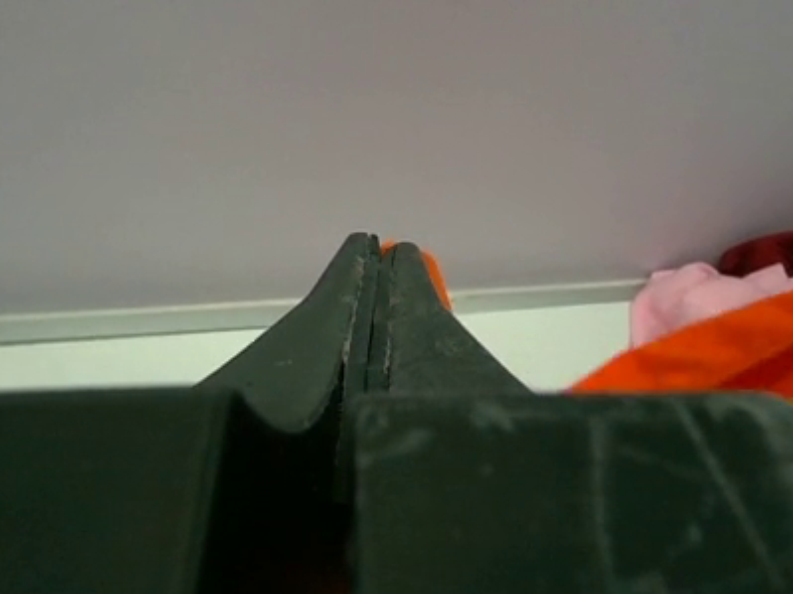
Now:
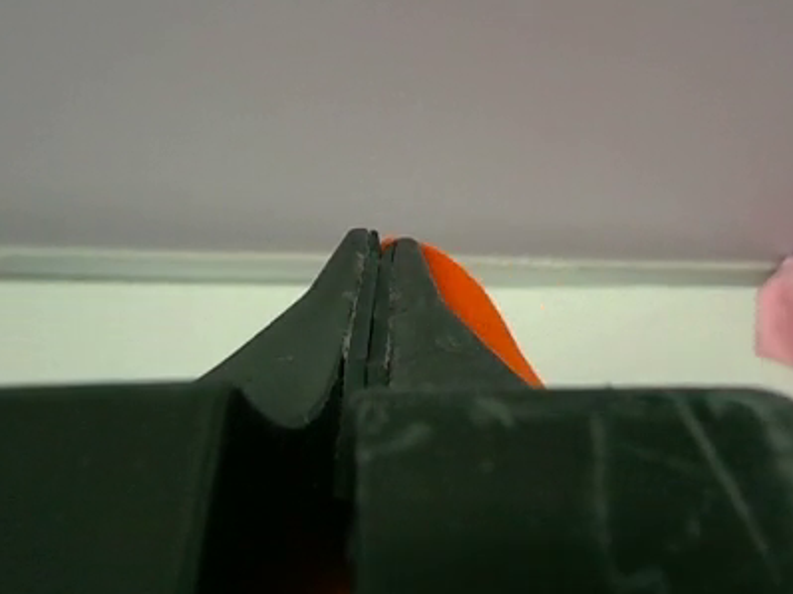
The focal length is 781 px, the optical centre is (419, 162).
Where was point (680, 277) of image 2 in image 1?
[561, 297]
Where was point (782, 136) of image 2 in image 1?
[634, 162]
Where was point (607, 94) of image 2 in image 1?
[476, 134]
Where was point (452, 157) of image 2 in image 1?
[341, 201]
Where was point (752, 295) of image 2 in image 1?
[625, 308]
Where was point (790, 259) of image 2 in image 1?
[656, 273]
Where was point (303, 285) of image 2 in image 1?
[208, 333]
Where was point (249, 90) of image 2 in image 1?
[145, 149]
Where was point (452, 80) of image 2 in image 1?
[335, 129]
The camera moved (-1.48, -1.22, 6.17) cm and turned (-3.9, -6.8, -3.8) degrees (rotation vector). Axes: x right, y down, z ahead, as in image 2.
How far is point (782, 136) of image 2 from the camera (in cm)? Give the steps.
In image 1: (634, 162)
Lens distortion: small
With the camera's turn undone = (634, 162) rotated by (3.9, 6.8, 3.8) degrees = (739, 126)
Disparity in x = 739 - 782 = -43 px
Pixels from centre = 739 - 419 = 320 px
Depth = (focal length * move right - pixels from centre * move ahead) / disparity = (781 * (-1.48) - 320 * 6.17) / (-43) = (-1155.88 - 1974.4) / (-43) = -3130.28 / (-43) = 72.8 cm
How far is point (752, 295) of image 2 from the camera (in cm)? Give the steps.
In image 1: (625, 308)
Lens distortion: small
With the camera's turn undone = (625, 308) rotated by (3.9, 6.8, 3.8) degrees = (716, 275)
Disparity in x = 716 - 752 = -36 px
Pixels from centre = 716 - 419 = 297 px
Depth = (focal length * move right - pixels from centre * move ahead) / disparity = (781 * (-1.48) - 297 * 6.17) / (-36) = (-1155.88 - 1832.49) / (-36) = -2988.37 / (-36) = 83.0 cm
